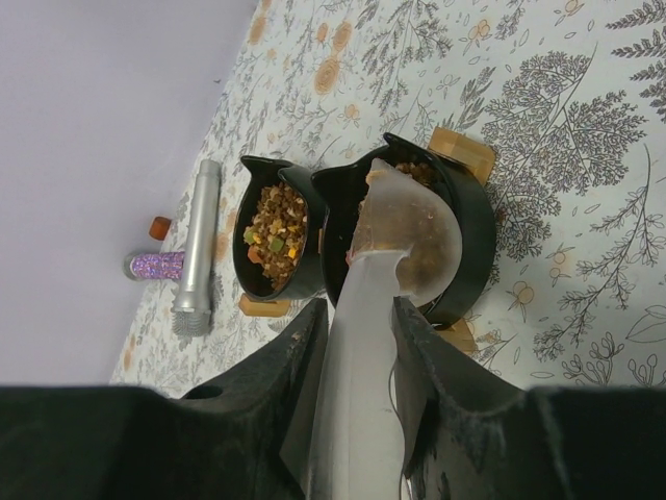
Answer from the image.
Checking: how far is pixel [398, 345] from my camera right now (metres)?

0.125 m.

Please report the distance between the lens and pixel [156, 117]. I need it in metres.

Its depth is about 0.671 m.

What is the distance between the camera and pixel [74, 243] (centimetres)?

Estimated at 72.7 cm.

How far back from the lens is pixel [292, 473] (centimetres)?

Depth: 7.9 cm.

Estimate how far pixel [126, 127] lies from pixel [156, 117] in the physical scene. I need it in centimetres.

Somewhere around 4.4 cm.

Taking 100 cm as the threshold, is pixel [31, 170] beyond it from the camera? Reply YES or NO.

NO

